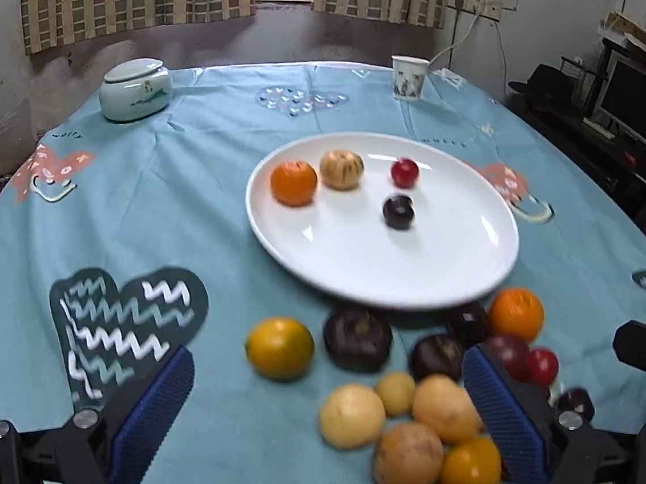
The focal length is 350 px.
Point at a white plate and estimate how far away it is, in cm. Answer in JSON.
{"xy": [356, 257], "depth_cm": 29.4}
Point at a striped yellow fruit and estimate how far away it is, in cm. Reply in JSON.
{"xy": [342, 169], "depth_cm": 34.3}
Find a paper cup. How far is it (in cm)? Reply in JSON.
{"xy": [408, 78], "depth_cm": 59.4}
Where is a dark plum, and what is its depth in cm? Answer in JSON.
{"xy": [397, 212], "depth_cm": 31.7}
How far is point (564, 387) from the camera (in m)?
0.211
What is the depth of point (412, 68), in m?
0.581
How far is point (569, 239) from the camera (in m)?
0.344
